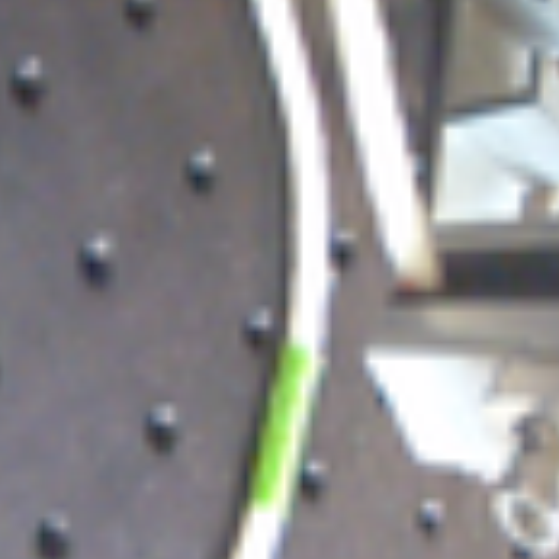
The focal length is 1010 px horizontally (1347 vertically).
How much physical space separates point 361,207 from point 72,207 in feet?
0.209

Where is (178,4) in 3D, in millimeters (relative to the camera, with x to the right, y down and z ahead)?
(-17, -36, 173)

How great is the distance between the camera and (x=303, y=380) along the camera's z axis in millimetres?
180

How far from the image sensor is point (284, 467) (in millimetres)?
177

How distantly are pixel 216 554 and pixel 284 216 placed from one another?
48 millimetres

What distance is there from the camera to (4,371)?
0.149 m

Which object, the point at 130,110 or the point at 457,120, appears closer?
the point at 130,110

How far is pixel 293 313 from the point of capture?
0.597 feet

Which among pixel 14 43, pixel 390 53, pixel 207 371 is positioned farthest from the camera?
pixel 390 53

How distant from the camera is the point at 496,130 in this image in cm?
21.0

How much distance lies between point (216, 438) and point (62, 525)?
31 millimetres

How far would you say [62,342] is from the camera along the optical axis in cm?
15.6

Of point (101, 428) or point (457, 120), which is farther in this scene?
point (457, 120)

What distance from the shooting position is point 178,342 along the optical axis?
17.0 cm

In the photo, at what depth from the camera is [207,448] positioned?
172mm

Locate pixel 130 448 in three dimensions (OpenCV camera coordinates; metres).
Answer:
(-0.024, 0.021, 0.162)

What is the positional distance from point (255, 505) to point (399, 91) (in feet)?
0.239

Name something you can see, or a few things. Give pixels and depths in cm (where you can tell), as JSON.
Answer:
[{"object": "clip", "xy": [505, 33], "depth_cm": 22.2}, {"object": "band", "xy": [293, 419]}]
